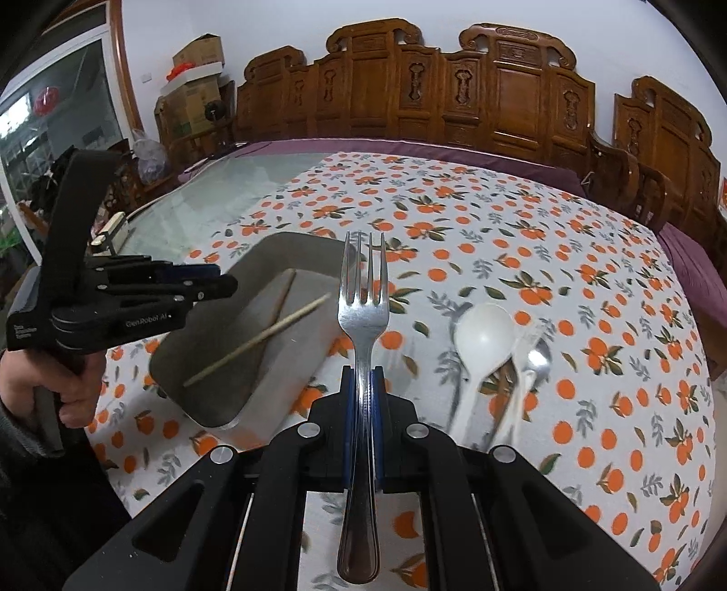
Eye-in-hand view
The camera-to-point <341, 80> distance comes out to 1103 mm.
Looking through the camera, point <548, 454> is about 159 mm away.
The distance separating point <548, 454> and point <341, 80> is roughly 1619 mm.
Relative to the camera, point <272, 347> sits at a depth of 257 mm.
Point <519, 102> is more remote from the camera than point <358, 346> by 657 mm.
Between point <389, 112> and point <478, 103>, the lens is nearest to point <478, 103>.
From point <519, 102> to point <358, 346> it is 1270 mm.
